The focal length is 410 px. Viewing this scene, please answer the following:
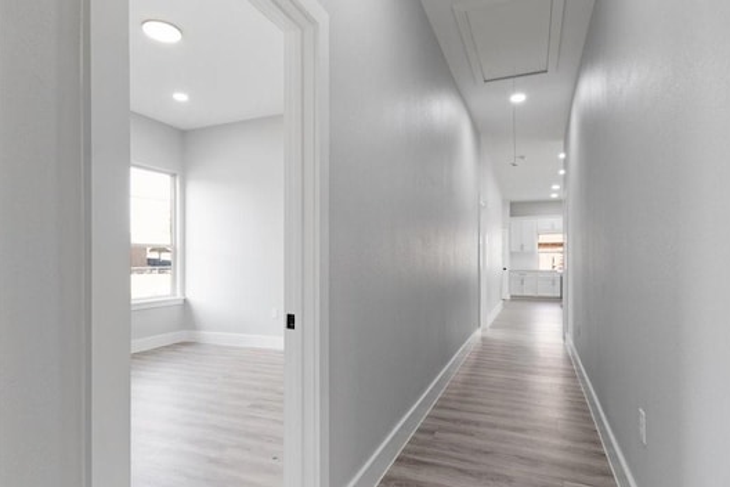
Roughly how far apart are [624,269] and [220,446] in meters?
2.49

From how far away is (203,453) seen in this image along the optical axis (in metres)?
2.43

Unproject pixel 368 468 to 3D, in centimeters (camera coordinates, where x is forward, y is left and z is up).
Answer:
(195, -2, -108)

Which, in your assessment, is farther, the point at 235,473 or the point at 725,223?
the point at 235,473

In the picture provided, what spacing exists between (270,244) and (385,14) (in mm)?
3557

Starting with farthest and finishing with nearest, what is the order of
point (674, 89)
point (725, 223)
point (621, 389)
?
point (621, 389)
point (674, 89)
point (725, 223)

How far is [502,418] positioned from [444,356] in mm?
858

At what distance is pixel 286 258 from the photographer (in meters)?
1.53

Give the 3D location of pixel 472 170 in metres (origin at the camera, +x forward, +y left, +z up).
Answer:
(5.42, -1.43, 0.96)

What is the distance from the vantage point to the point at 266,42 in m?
3.44

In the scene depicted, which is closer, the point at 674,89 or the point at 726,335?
the point at 726,335

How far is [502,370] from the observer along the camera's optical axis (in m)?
4.13

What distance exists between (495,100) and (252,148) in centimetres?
313

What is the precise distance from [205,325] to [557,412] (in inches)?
177

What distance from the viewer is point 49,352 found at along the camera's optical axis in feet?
2.28

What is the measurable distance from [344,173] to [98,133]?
1.08 m

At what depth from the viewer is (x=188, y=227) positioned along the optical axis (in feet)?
18.8

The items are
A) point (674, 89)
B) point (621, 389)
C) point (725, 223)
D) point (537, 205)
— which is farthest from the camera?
point (537, 205)

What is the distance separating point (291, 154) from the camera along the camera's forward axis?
154cm

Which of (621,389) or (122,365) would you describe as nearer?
(122,365)

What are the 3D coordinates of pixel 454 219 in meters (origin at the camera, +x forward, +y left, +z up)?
(4.20, -0.92, 0.25)

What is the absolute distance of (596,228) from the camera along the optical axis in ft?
9.15

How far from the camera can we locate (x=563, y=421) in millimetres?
2815
